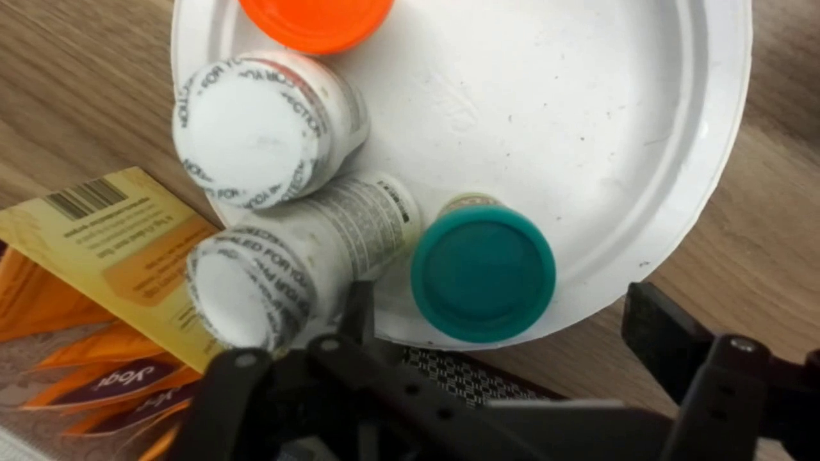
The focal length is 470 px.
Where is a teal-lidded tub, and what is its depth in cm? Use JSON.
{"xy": [483, 275], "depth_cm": 16.6}
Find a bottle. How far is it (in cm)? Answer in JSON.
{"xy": [307, 256], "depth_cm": 13.4}
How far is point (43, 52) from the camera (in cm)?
20.1
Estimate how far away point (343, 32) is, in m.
0.14
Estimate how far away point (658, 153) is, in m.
0.19
